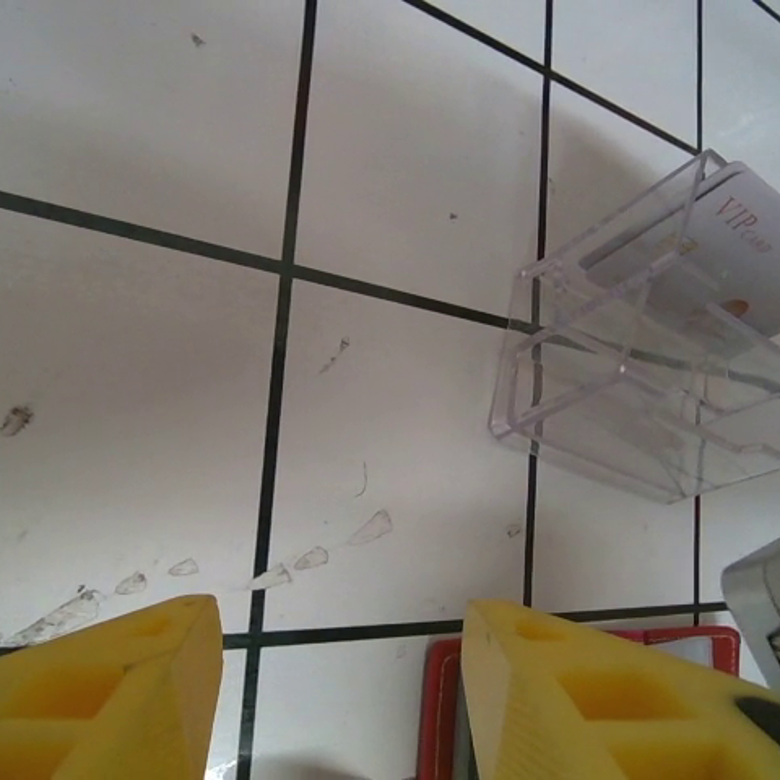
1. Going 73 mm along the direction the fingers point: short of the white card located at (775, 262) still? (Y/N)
Y
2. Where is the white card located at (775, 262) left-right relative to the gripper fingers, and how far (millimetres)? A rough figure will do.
right 140 mm
